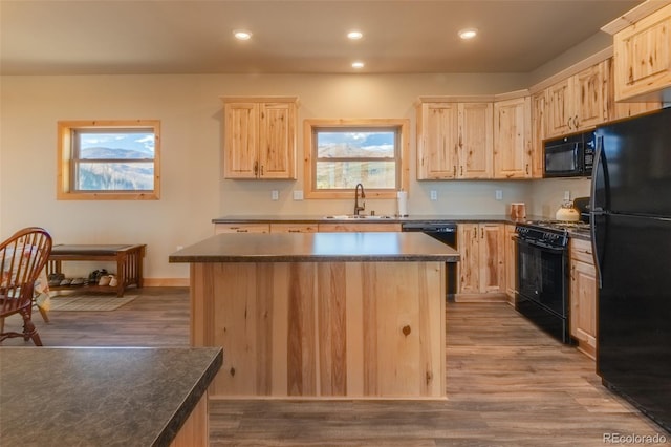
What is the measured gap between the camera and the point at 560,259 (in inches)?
124

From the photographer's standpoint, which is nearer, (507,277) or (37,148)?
(507,277)

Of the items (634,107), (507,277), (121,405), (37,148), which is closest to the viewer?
(121,405)

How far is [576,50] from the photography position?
408 centimetres

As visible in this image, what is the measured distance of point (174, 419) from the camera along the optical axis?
0.54 metres

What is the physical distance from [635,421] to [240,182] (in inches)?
173

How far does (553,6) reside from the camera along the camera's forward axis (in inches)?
127

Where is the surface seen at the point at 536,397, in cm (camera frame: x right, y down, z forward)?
(118, 102, 229)

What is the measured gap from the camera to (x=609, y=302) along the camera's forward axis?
227cm

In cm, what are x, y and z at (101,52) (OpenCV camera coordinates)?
(-260, -189, 430)

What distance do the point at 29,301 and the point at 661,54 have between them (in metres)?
4.56

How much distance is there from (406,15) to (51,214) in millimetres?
4992

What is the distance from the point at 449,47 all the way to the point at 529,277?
2505 mm

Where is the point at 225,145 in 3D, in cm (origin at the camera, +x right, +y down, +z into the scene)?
(-131, -93, 463)

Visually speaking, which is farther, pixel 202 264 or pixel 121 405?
pixel 202 264

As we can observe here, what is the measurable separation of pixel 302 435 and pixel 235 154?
11.3 ft

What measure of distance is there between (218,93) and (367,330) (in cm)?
400

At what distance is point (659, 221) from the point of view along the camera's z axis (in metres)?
1.87

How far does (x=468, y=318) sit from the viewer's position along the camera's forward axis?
3805 mm

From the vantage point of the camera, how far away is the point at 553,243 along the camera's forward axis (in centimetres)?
322

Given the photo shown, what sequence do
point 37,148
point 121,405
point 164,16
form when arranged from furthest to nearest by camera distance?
point 37,148, point 164,16, point 121,405

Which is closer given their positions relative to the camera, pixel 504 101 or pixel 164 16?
pixel 164 16

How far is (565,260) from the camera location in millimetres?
3102
